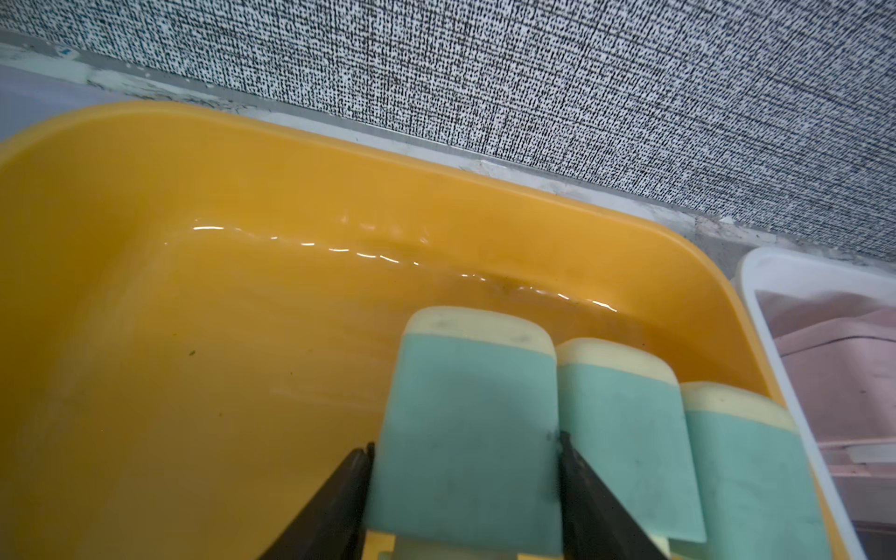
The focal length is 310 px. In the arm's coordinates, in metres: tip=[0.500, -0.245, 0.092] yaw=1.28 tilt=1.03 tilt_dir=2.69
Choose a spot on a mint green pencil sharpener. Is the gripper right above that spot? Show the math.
Mint green pencil sharpener: at (465, 416)
Where the gripper would land: (458, 462)
Error right in the image ≈ -0.003 m
Error up in the image ≈ 0.010 m
Image right, in the arm's axes = (cos(yaw), sin(yaw)) = (cos(1.28), sin(1.28)) = (0.287, 0.958)
Image up, in the arm's axes = (-sin(yaw), cos(yaw)) = (-0.958, 0.287)
Move = error right × image right + error up × image up = -0.003 × (0.287, 0.958) + 0.010 × (-0.958, 0.287) = (-0.010, 0.000) m
Target = tip + move = (0.500, -0.245) + (-0.010, 0.000) = (0.490, -0.245) m
Length of the move = √((-0.010)² + 0.000²) = 0.010 m
Lined up (within 0.02 m)? 0.010 < 0.02, so yes
